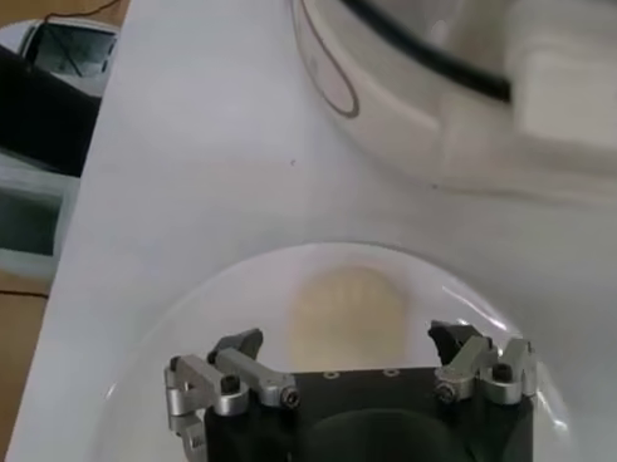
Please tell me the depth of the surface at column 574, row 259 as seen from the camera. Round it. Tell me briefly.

About 30 cm from the camera.

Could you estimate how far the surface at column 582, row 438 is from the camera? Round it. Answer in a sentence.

It's about 28 cm away.

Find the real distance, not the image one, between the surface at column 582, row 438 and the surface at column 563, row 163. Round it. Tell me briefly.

Estimated: 21 cm.

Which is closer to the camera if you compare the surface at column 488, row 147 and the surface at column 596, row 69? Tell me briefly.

Closer: the surface at column 596, row 69

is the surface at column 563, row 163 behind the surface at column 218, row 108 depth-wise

No.

